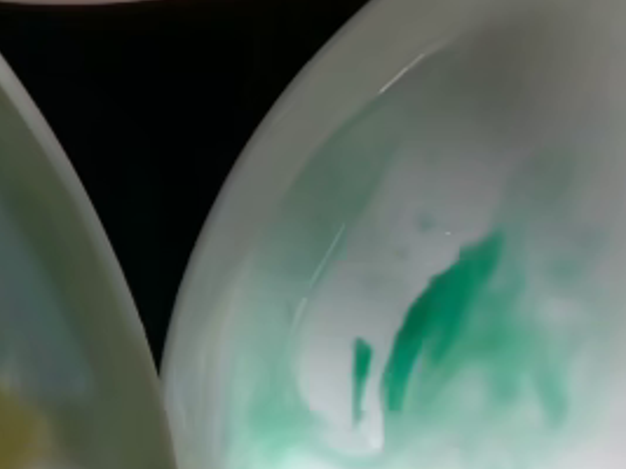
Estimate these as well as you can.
<question>Between the point at (500, 451) and the point at (76, 212), which is at greater depth?</question>
<answer>the point at (500, 451)</answer>
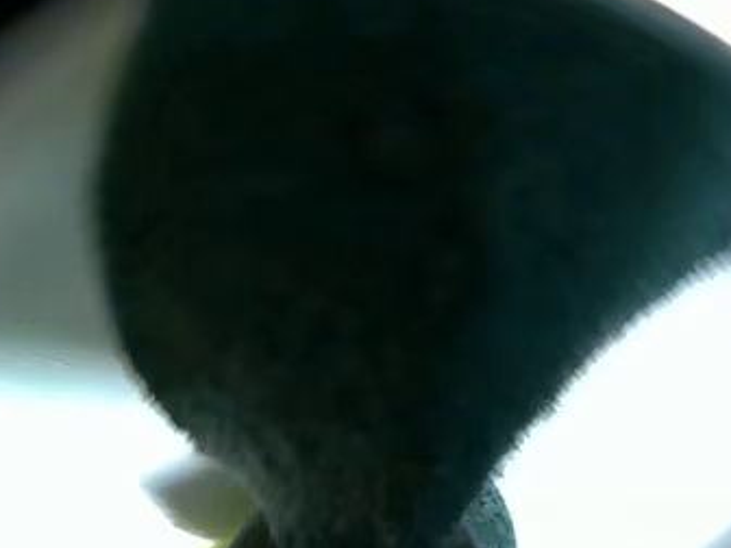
<question>Between the point at (151, 285) and the point at (712, 394), which is at greater depth?</question>
<answer>the point at (712, 394)</answer>
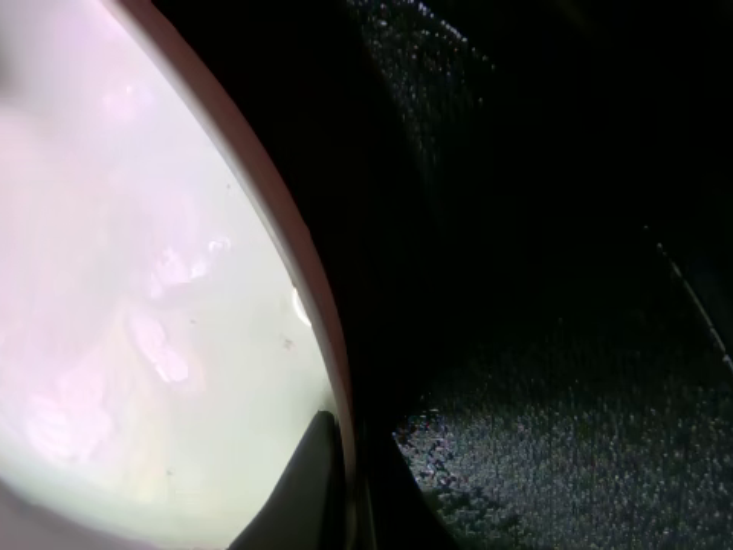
<question>Between the point at (63, 483) and the point at (185, 298), which is at greater depth?</question>
<answer>the point at (63, 483)</answer>
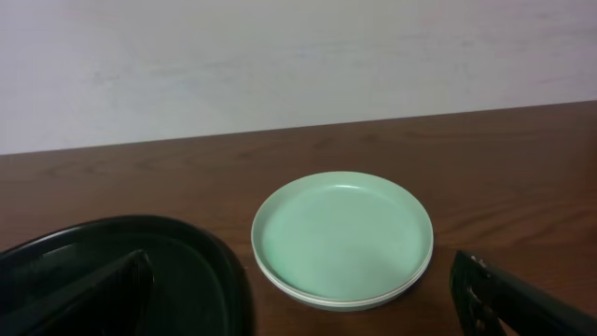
<question>Between the point at (52, 56) and the point at (591, 189), which is at greater depth?</question>
<answer>the point at (52, 56)</answer>
